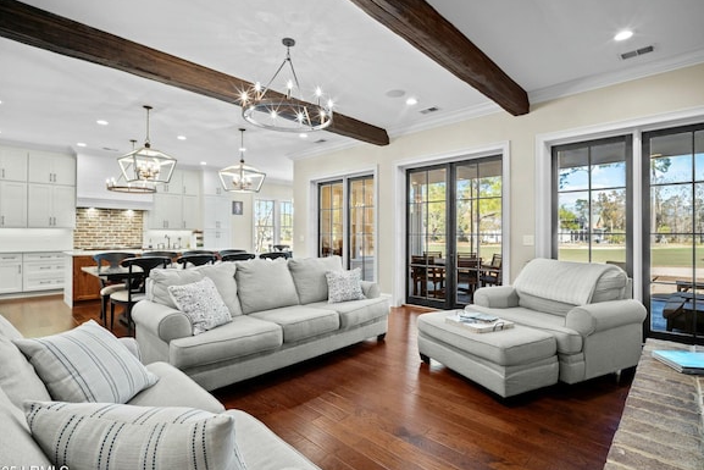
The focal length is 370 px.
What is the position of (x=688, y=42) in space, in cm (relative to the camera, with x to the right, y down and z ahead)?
(285, -163, 301)

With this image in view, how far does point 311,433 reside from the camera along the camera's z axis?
7.20 ft

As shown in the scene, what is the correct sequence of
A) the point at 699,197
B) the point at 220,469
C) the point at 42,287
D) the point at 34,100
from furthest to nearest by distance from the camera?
1. the point at 42,287
2. the point at 34,100
3. the point at 699,197
4. the point at 220,469

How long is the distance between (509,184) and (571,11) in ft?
6.75

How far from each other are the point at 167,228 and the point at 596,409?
8.40 m

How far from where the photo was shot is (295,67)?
3.57 meters

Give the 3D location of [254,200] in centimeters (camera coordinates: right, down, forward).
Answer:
(-262, -92, 993)

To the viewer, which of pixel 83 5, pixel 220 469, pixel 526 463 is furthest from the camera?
pixel 83 5

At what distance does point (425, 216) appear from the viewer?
5.52m

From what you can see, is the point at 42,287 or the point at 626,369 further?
the point at 42,287

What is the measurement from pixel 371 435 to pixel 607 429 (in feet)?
4.63

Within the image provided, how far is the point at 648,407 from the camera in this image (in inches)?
52.3

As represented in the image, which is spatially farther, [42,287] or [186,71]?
[42,287]

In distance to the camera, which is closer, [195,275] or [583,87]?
[195,275]

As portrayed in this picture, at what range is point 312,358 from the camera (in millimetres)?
3356

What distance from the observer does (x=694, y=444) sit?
1.10 m

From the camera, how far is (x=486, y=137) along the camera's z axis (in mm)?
4615

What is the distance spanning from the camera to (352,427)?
224cm

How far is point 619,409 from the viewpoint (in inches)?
93.3

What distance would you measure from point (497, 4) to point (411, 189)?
10.7 ft

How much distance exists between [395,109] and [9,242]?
7.46m

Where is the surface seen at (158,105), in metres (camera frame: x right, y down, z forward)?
(-2.45, -1.64, 4.69)

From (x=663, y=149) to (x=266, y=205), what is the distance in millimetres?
8824
